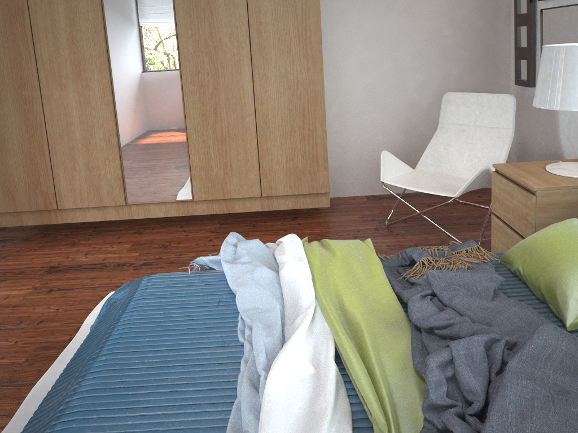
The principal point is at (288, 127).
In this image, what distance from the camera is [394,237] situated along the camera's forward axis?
297cm

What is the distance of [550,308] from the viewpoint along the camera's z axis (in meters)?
1.56

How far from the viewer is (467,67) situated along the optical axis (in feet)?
11.9

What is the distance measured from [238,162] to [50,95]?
124 centimetres

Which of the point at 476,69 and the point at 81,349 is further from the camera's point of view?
the point at 476,69

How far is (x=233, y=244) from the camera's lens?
2013 millimetres

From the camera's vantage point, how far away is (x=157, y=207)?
3.22 m

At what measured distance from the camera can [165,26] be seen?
3.01 metres

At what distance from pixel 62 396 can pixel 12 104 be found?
7.26 feet

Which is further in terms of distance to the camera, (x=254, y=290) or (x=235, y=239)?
(x=235, y=239)

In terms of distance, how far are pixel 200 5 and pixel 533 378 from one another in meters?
2.55

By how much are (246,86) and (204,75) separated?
0.27m

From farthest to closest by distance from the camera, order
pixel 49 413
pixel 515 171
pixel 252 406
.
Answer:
pixel 515 171
pixel 49 413
pixel 252 406

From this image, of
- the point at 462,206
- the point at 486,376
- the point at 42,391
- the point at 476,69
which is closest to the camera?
the point at 486,376

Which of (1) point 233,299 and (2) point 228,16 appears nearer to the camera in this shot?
(1) point 233,299

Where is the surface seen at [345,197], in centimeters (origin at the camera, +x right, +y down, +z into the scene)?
(44, 54, 379)

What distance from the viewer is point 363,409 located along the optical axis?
1188 millimetres

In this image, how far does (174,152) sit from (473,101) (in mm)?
1947

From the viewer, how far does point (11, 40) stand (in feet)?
9.85

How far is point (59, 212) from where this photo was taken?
3.22 m

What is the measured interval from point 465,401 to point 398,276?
751mm

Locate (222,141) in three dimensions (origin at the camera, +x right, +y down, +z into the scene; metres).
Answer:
(-0.42, 0.09, 3.11)

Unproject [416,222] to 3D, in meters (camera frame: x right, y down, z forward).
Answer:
(0.82, 0.61, 3.18)
